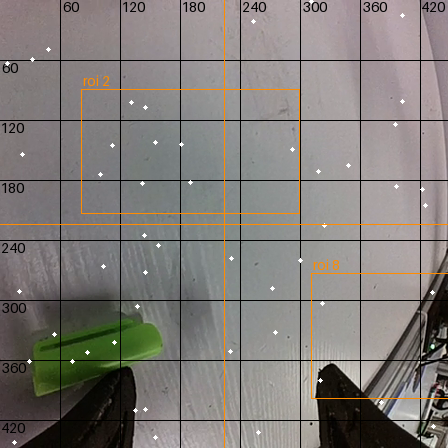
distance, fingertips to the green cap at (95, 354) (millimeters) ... 43
